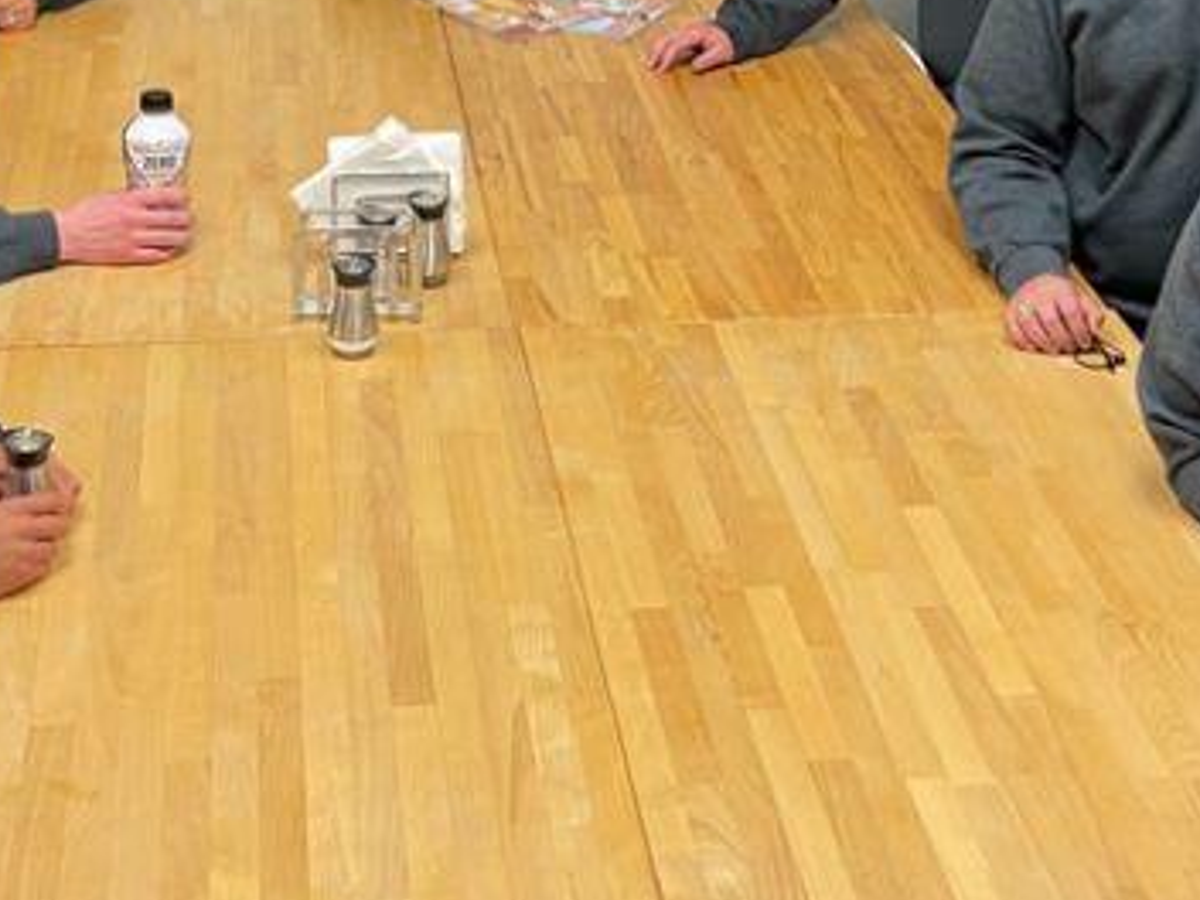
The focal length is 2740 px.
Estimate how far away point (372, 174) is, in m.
3.771
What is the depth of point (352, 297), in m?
3.510
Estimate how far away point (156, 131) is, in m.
3.912
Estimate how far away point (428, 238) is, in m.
3.734
